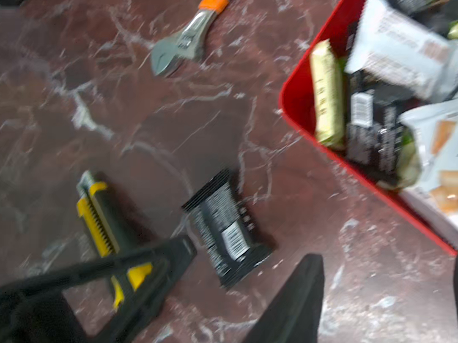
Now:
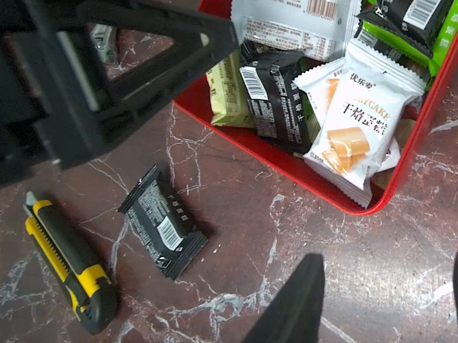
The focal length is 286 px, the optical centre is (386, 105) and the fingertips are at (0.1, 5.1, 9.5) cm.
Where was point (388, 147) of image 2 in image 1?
out of view
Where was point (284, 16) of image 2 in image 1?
[401, 53]
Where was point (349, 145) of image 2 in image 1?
out of view
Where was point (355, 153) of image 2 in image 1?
out of view
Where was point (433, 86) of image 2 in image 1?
out of view
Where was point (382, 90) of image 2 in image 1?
out of view
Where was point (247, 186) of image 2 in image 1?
[319, 205]
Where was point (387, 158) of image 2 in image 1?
out of view
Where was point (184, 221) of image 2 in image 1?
[250, 230]
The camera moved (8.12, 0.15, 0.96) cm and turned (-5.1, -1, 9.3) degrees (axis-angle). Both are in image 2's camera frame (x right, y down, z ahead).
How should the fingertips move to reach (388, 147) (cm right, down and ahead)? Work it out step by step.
Same point in image 1: out of view, so can't triangulate
Depth by eye: about 18.5 cm
Right of the camera: about 0.1 cm
Down from the camera: about 2.5 cm
From the fingertips = (right, down, depth) - fingertips = (0.1, 2.5, 18.5) - (0.1, 5.1, 9.5) = (0.0, -2.6, 9.0) cm
Is that point where the fingertips would close? no
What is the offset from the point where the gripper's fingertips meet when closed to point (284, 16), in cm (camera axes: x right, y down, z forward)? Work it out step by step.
Same point in image 1: (401, 53)
Lens distortion: small
Corrected for the turn = (401, 53) rotated by (5.1, 1, -9.3) degrees = (395, 24)
Disparity in x = 395 - 284 = 111 px
Pixels from centre = 395 - 386 = 9 px
Depth = (focal length * move right - pixels from centre * move ahead) / disparity = (286 * 8.12 - 9 * 0.96) / 111 = (2322.32 - 8.64) / 111 = 2313.68 / 111 = 20.8 cm
Right of the camera: about -7.5 cm
Down from the camera: about -6.0 cm
From the fingertips = (right, down, depth) - fingertips = (-7.5, -6.0, 20.8) - (0.1, 5.1, 9.5) = (-7.6, -11.1, 11.3) cm
Is that point where the fingertips would close? no
